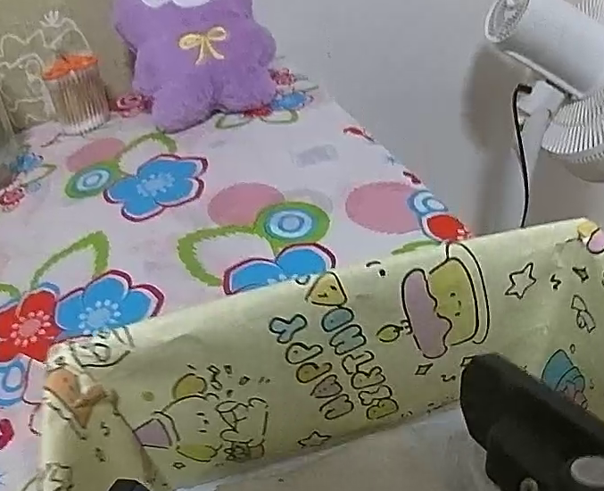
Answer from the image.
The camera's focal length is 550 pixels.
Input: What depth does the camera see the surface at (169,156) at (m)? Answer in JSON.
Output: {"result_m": 0.457}
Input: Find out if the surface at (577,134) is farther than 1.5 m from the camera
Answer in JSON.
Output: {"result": false}
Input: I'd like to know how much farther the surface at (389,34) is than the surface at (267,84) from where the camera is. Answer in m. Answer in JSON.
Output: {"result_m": 0.171}
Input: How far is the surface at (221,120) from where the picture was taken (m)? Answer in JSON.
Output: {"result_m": 0.502}
